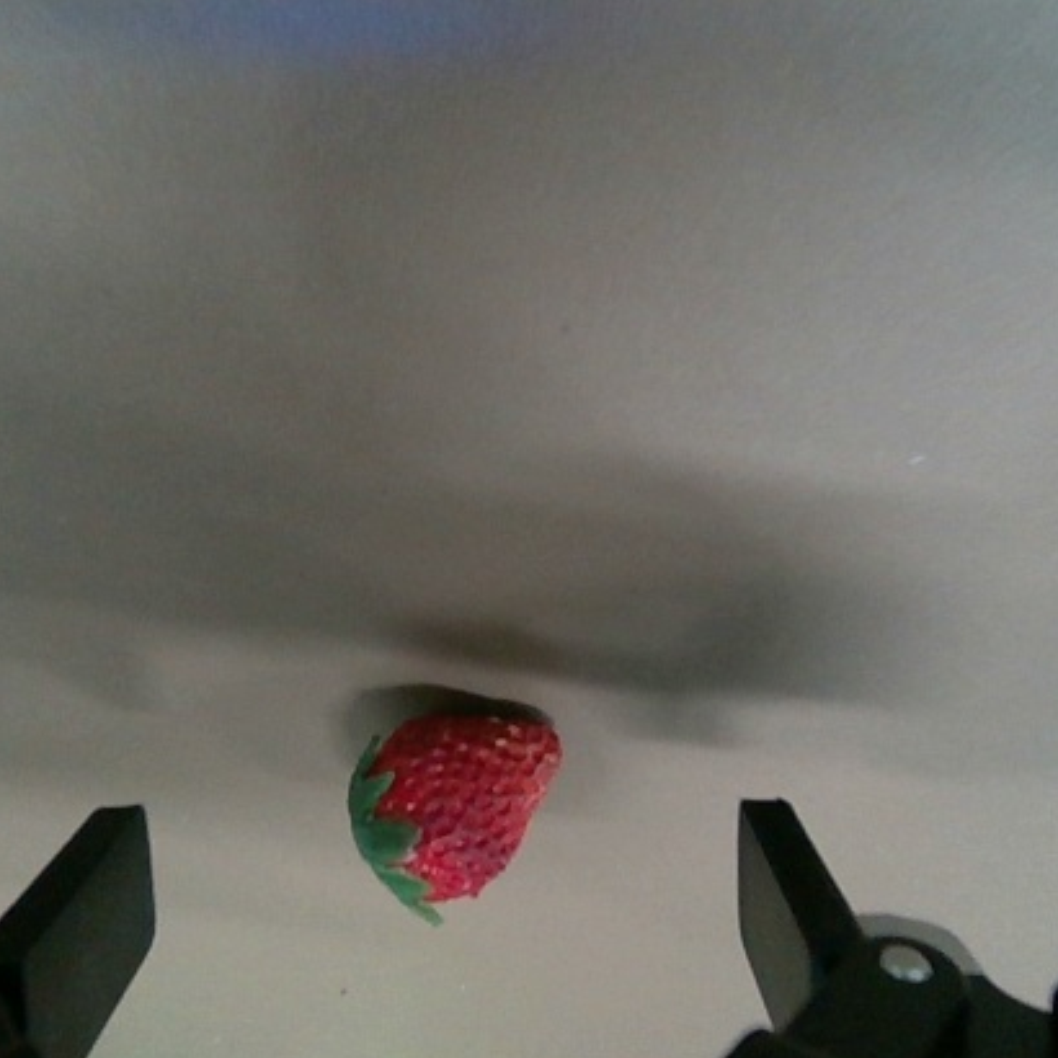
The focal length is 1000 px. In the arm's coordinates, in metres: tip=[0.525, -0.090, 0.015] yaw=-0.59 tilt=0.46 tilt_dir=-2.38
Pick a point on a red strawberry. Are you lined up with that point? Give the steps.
Red strawberry: at (445, 798)
Going straight down, the gripper lands at: (446, 819)
Gap right in the picture ≈ 0.000 m
Gap up in the picture ≈ 0.004 m
Picture right, in the arm's axes = (cos(yaw), sin(yaw)) = (cos(-0.59), sin(-0.59)) = (0.831, -0.556)
Picture up, in the arm's axes = (-sin(yaw), cos(yaw)) = (0.556, 0.831)
Move = gap right × picture right + gap up × picture up = 0.000 × (0.831, -0.556) + 0.004 × (0.556, 0.831) = (0.002, 0.003) m
Goal = tip + move = (0.525, -0.090) + (0.002, 0.003) = (0.527, -0.087) m
Length of the move = √(0.002² + 0.003²) = 0.004 m
Lined up (within 0.02 m)? 0.004 < 0.02, so yes
